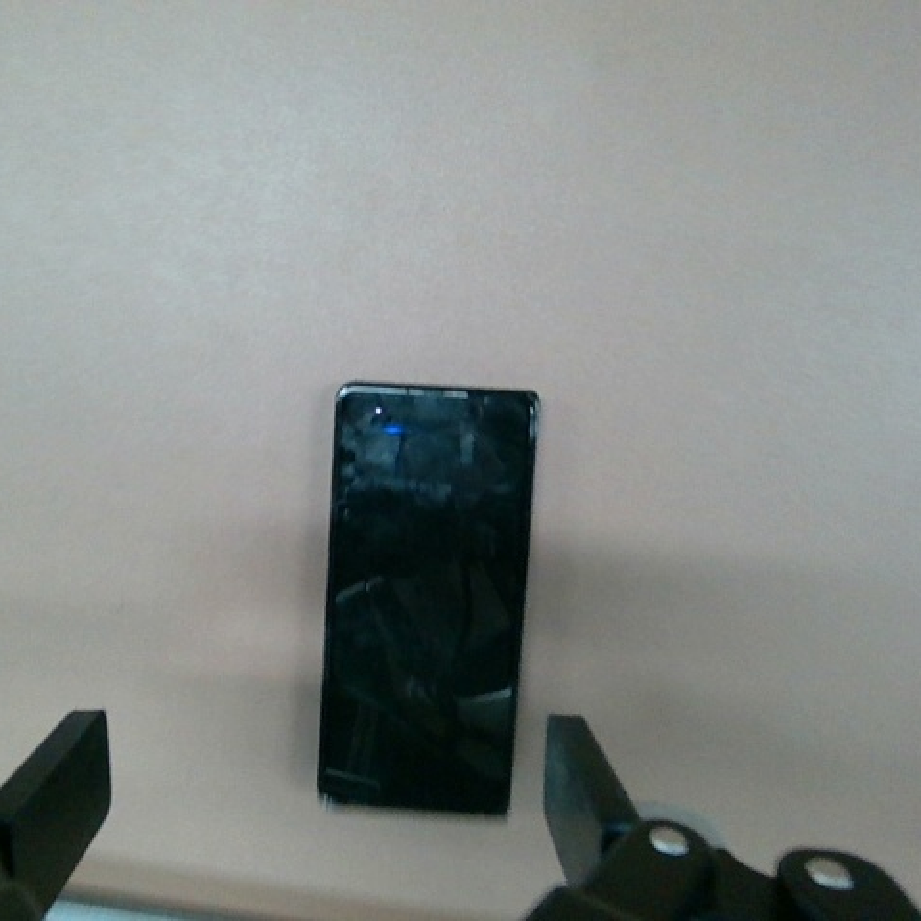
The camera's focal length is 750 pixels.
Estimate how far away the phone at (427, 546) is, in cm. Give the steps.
Real size ≈ 14.9 cm
Opposite edges: (410, 808), (438, 387)
Apparent size = √((438 − 410)² + (808 − 387)²) = 422 px
Depth = focal length × real size / apparent size = 750 × 14.9 / 422 = 26.5 cm
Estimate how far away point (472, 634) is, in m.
0.254
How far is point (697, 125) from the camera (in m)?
0.255
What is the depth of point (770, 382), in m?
0.263
